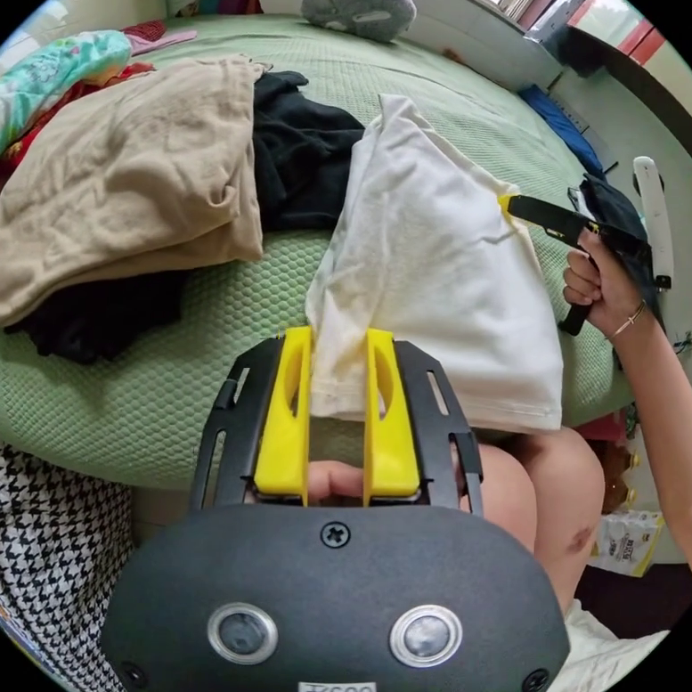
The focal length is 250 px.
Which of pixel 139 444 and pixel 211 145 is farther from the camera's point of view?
pixel 139 444

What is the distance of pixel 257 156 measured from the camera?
0.18 metres

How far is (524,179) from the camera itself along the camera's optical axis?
38.3cm

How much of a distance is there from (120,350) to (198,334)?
0.07m

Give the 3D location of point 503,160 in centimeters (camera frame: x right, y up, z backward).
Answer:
(33.7, 39.0, -38.1)

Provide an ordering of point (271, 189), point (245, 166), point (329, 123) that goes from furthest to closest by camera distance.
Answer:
1. point (329, 123)
2. point (271, 189)
3. point (245, 166)

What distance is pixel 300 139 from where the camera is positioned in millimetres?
203

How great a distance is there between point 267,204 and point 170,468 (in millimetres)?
251

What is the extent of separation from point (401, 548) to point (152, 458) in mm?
228

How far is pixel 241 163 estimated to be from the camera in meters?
0.14

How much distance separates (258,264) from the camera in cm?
20.9

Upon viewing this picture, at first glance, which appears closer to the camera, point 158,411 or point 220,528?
point 220,528

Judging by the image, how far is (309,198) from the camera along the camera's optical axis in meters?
0.22

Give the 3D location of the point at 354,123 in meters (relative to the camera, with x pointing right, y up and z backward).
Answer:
(0.012, 0.290, -0.250)

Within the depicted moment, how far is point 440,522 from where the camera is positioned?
0.05m

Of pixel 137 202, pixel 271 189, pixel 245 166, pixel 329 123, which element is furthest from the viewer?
pixel 329 123

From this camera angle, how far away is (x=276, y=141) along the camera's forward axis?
0.638 ft

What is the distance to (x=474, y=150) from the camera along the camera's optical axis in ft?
1.16

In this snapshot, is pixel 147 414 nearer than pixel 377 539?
No

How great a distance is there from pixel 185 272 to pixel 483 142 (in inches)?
23.43

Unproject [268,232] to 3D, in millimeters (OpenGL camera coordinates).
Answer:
(-73, 107, -215)

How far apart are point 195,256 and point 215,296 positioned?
0.168ft

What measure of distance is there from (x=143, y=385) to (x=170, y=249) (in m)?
0.11
